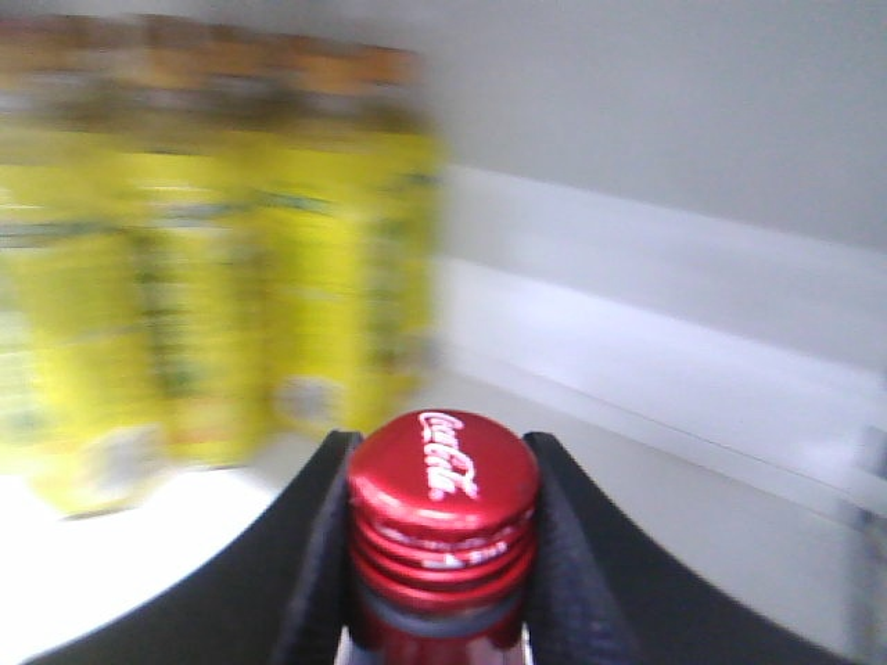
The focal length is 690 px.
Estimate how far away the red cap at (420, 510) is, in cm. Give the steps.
Real size ≈ 2.1 cm
Edge pixels: (354, 510), (532, 510)
Size in the image = 532 − 354 = 178 px
Distance from the camera = focal length × real size ÷ size in the image = 690 × 2.1 ÷ 178 = 8.1 cm
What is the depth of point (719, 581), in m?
0.371
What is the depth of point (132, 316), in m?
0.314
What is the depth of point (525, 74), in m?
0.412
